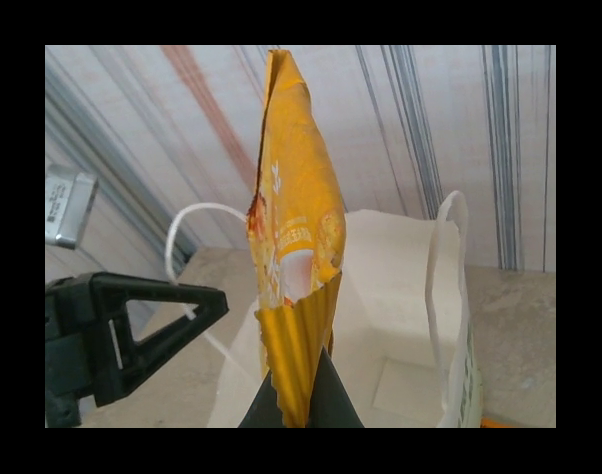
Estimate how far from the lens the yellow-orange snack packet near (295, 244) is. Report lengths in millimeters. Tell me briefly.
The camera is 86mm from the yellow-orange snack packet near (295, 244).
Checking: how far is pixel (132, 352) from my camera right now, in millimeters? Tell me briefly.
Around 209mm.
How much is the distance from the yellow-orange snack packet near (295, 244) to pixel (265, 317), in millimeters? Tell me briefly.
I'd say 22mm.
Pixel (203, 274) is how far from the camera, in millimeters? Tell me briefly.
Close to 782mm.
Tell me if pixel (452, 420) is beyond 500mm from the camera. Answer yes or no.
No
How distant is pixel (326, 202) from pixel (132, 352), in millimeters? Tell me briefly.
My estimate is 171mm.
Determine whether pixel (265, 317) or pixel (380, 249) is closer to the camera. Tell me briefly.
The closer one is pixel (265, 317).
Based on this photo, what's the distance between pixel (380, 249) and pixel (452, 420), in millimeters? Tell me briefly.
Estimated: 168mm.
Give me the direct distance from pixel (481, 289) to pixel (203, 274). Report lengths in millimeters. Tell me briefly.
Just about 503mm.
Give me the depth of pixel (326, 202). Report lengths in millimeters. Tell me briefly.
Somewhere near 85mm.
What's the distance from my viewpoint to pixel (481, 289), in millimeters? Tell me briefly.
530mm or so.
